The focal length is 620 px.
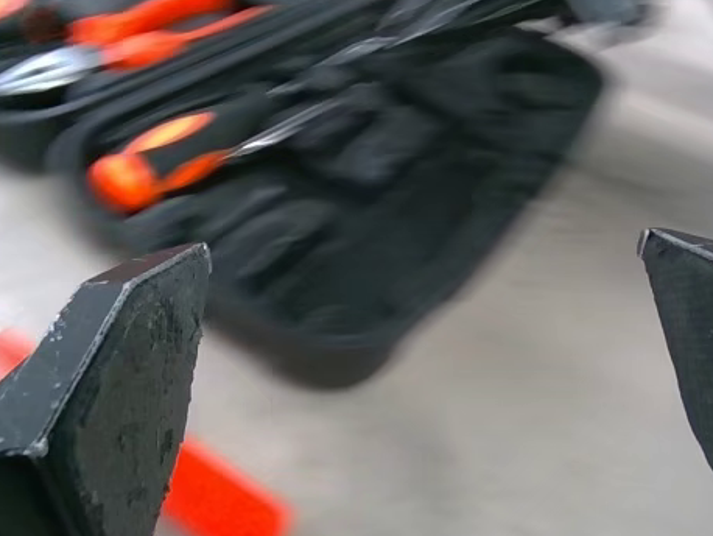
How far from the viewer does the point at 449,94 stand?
28.1 centimetres

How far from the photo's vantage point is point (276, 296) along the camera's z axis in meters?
0.18

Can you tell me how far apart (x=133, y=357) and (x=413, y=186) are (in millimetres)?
184

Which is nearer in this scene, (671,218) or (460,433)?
(460,433)

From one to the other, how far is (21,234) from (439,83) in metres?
0.19

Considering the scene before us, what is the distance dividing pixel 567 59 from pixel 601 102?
3.6 centimetres

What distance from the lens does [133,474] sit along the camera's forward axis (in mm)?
72

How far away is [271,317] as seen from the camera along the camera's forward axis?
6.96 inches

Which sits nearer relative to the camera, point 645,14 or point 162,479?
point 162,479

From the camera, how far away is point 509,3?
0.25 metres

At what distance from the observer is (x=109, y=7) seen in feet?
0.93

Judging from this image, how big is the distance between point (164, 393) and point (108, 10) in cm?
25.7

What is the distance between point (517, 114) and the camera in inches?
10.97

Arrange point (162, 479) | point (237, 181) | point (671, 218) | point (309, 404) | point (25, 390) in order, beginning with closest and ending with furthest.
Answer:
point (25, 390)
point (162, 479)
point (309, 404)
point (237, 181)
point (671, 218)

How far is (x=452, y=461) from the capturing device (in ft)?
0.56

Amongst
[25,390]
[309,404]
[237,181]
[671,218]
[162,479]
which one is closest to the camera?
[25,390]

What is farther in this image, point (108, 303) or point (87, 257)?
point (87, 257)

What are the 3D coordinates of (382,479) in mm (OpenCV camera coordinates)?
(7, 56, 166)

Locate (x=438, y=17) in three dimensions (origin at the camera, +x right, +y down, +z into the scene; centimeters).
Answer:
(3.5, -10.7, 25.4)

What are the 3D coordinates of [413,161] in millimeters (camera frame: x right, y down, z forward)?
(23, -43, 246)

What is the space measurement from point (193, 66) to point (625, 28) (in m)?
0.18

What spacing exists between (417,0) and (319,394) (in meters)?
0.18

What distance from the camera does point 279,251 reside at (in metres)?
0.19
